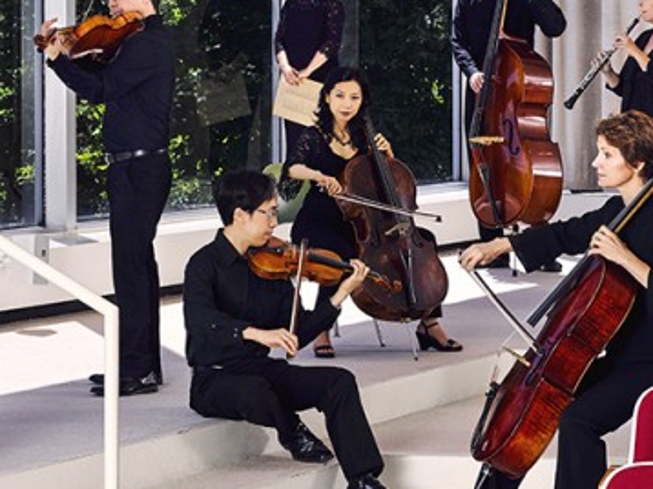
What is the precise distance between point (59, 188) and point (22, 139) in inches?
9.6

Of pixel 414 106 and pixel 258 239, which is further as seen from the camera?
pixel 414 106

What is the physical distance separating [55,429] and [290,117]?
69.8 inches

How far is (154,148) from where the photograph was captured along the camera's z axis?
18.9 ft

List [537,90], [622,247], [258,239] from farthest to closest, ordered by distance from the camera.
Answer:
[537,90] → [258,239] → [622,247]

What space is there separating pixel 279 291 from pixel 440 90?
14.9ft

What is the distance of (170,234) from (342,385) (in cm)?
284

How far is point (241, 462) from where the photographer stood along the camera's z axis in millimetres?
5499

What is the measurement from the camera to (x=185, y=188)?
8379 mm

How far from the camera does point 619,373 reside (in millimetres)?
4764

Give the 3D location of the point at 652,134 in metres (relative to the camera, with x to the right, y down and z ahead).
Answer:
(0.80, -0.27, 4.79)

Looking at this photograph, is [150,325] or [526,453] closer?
[526,453]

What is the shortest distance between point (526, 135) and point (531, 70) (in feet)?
0.80

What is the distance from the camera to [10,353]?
262 inches

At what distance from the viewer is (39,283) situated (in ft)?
24.2

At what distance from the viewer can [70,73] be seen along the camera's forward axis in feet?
18.1

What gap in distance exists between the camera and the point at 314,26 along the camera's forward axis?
23.4 ft

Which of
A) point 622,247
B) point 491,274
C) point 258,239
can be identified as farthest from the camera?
point 491,274

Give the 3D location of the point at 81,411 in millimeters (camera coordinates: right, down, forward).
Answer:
(-705, 480, 5568)

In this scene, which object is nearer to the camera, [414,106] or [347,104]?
[347,104]

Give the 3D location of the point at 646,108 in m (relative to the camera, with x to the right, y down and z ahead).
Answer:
(1.14, -0.49, 6.94)

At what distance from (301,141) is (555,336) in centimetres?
197

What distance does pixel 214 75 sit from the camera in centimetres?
849
